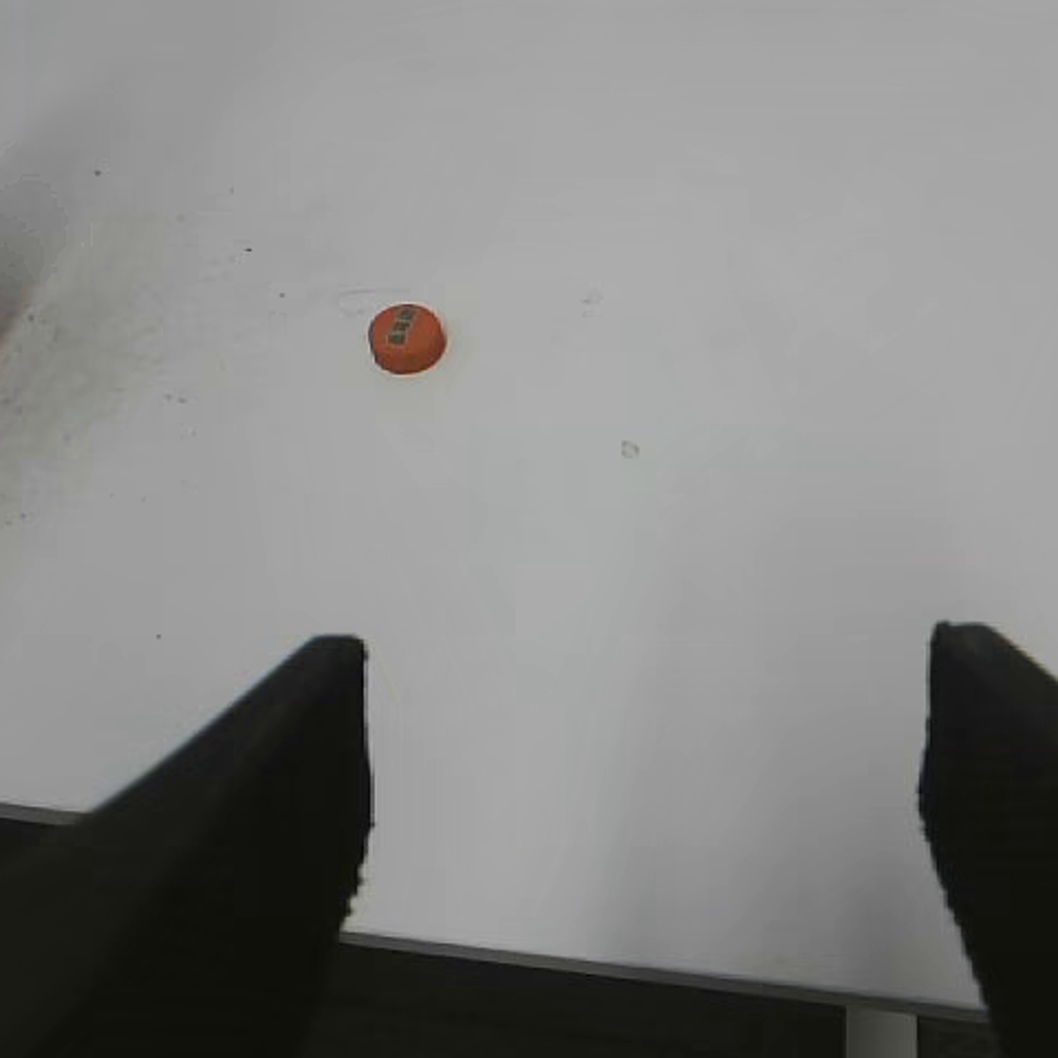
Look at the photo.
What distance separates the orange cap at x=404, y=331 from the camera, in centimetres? 43.0 cm.
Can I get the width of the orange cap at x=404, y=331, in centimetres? 2.8 cm.
